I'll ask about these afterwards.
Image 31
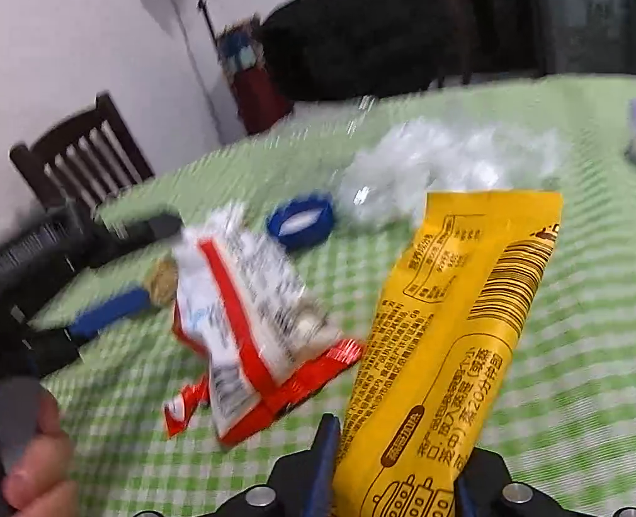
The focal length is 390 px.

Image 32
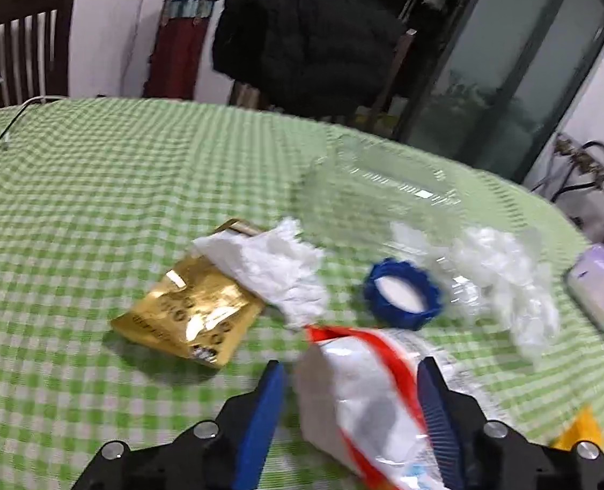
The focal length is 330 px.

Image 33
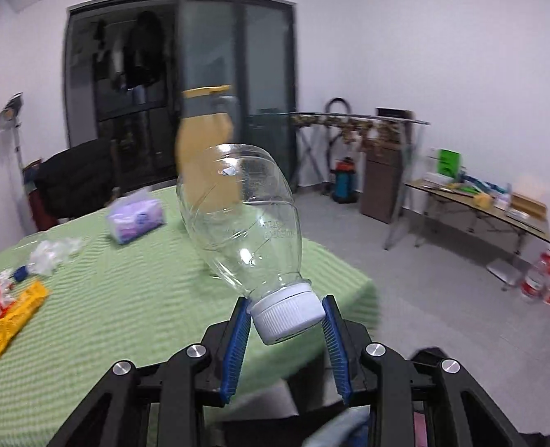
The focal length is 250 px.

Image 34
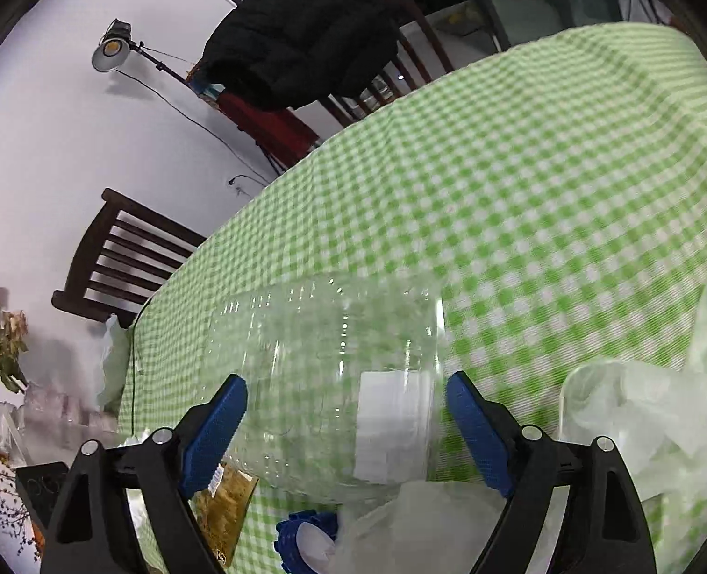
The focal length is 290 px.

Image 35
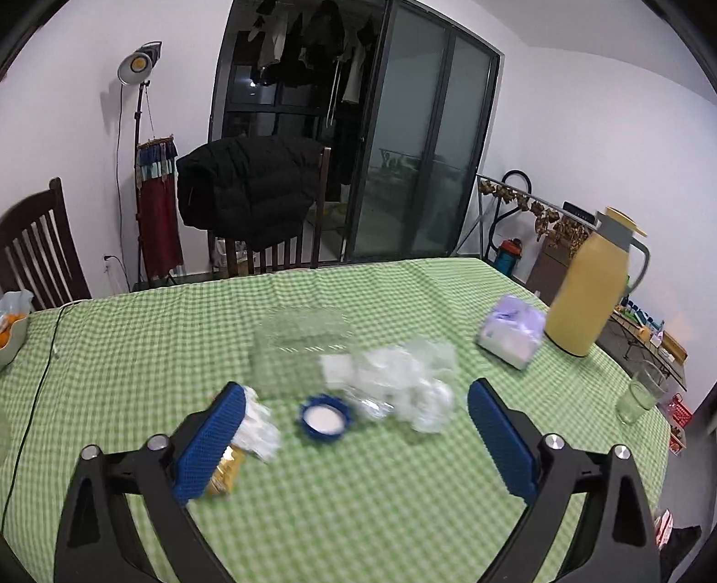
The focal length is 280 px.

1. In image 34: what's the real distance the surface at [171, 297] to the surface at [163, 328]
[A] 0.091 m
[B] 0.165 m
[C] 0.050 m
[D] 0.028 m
C
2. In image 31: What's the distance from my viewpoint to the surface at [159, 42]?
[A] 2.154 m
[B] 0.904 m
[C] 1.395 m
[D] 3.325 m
C
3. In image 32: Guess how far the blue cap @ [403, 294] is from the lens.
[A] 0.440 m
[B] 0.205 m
B
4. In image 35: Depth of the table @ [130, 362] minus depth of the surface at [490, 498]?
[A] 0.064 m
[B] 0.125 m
A
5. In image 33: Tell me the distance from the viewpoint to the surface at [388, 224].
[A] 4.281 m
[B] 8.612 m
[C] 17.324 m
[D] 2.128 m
D
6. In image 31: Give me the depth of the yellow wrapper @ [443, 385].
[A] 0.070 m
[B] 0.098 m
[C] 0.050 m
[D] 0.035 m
B
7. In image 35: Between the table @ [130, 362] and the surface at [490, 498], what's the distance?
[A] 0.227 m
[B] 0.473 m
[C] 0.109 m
B
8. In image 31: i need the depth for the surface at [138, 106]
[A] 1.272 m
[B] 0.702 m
A
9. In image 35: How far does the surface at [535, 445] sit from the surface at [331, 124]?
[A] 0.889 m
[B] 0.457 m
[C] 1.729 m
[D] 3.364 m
D
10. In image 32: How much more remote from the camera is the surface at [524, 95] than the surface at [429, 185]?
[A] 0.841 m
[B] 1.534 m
B
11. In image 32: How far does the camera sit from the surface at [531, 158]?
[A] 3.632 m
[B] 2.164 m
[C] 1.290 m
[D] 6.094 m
B
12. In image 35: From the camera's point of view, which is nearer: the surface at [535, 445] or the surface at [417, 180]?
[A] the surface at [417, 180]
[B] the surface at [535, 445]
B
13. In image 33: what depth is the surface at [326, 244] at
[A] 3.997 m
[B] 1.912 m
B
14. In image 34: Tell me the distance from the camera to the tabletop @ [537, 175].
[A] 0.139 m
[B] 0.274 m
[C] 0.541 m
A
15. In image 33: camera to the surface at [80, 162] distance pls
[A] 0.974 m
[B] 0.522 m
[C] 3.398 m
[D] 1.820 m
A
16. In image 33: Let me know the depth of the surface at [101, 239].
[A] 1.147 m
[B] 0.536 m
B
